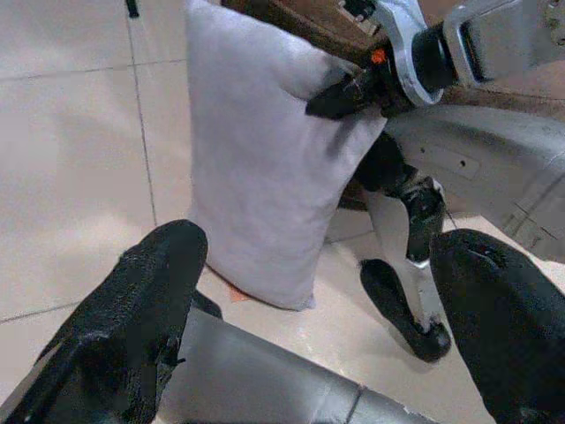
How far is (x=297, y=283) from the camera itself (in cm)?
59.5

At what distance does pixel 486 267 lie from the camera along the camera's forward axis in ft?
0.254

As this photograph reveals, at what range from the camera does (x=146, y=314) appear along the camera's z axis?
0.217ft

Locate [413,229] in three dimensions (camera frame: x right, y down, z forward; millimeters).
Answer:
(163, 23, 458)

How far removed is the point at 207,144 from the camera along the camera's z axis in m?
0.472

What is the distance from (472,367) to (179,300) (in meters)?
0.070

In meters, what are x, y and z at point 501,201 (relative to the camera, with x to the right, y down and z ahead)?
(0.183, -0.008, 0.302)

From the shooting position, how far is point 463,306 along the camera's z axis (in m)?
0.087

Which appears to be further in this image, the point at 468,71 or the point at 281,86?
the point at 281,86

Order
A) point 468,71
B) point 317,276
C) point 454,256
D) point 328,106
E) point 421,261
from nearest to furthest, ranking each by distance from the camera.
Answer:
point 454,256 → point 468,71 → point 328,106 → point 421,261 → point 317,276

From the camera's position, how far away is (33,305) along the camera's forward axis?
614 mm

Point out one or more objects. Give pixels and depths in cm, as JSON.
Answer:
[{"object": "pillow", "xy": [266, 169], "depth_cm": 44.1}]

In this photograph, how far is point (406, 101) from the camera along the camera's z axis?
0.284 meters

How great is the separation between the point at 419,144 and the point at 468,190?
7.2 centimetres

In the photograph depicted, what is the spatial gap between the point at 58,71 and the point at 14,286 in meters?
0.530

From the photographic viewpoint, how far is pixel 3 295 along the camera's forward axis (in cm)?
61.8

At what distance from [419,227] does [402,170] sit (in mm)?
88

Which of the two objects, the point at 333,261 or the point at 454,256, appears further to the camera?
the point at 333,261
